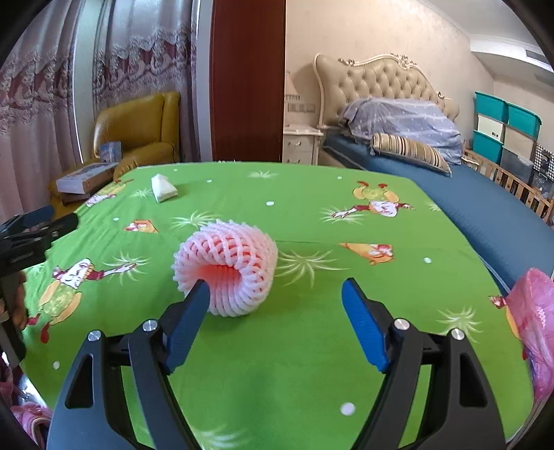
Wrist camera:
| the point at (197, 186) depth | 39.9 cm |
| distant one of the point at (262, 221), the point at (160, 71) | the point at (160, 71) |
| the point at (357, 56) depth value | 147.5 cm |
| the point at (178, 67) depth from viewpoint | 125.8 cm |
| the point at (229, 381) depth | 12.2 cm |
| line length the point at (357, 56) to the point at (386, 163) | 138.6 cm |
